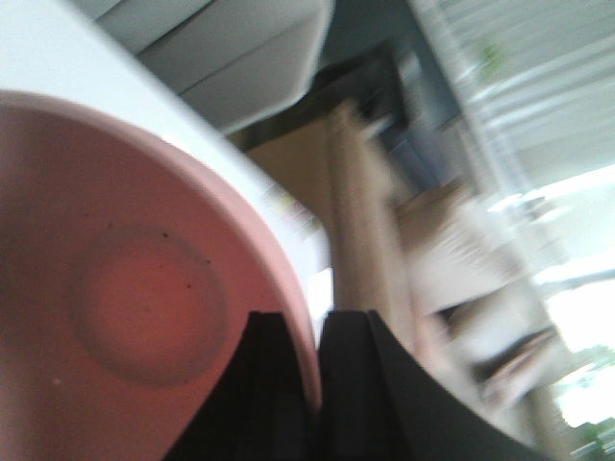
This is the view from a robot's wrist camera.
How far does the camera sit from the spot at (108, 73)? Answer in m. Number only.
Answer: 0.559
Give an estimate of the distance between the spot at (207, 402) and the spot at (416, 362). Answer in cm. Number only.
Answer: 3.7
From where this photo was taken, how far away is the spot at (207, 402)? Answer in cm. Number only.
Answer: 7.8
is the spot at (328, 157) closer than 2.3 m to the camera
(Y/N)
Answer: Y
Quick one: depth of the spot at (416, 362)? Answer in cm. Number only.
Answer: 8.6
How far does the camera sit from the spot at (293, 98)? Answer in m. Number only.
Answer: 1.041
